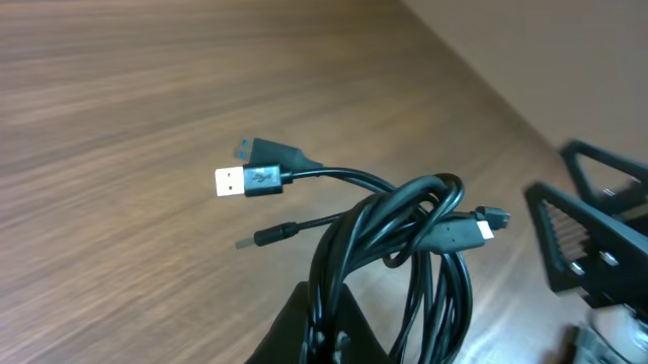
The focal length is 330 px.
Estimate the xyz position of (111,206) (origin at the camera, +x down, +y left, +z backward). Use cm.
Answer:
(2.2, 19.9, -30.4)

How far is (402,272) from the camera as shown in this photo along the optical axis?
39.1 cm

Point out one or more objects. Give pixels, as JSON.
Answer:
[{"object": "cables", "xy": [406, 238]}, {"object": "USB plug", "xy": [248, 181]}]

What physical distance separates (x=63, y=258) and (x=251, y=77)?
315 mm

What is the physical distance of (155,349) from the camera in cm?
26.0

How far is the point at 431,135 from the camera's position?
56.6 cm

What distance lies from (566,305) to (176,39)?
673 millimetres

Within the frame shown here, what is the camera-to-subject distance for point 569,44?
64.1 centimetres

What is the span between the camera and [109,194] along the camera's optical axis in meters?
0.309

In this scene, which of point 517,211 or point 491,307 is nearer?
point 491,307

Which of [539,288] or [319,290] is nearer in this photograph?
[319,290]

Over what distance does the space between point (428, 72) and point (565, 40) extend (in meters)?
0.268

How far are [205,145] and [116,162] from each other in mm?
90

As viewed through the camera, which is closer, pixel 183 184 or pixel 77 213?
pixel 77 213

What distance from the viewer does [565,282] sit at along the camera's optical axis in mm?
229

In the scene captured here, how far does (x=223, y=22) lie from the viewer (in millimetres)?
511

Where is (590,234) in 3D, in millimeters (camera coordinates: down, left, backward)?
(34, -177, -216)

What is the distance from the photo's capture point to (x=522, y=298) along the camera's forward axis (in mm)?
444
